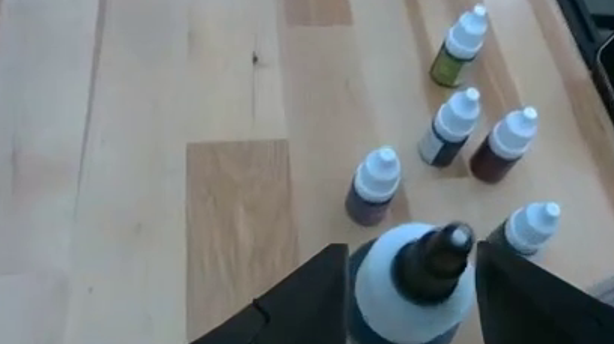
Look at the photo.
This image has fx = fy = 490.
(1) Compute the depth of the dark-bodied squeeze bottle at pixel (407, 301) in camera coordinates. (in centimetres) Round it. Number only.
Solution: 11
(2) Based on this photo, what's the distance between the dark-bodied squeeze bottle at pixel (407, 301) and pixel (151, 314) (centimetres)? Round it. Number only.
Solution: 12
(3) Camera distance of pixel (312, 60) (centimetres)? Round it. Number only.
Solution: 26
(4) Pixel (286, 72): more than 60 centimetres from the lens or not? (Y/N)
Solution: N.
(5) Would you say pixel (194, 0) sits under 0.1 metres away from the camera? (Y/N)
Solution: N.
